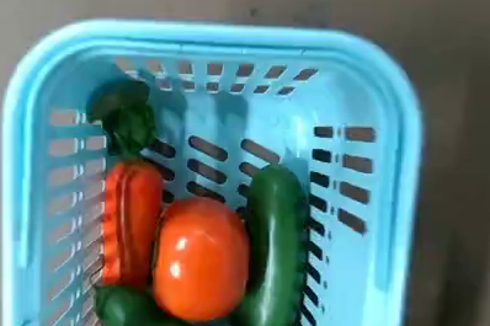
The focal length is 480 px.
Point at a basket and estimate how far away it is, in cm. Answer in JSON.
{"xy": [319, 102], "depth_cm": 30.4}
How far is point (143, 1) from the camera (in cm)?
36.5
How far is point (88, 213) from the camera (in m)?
0.330
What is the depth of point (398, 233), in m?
0.228
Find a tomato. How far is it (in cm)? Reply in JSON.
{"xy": [201, 268], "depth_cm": 31.4}
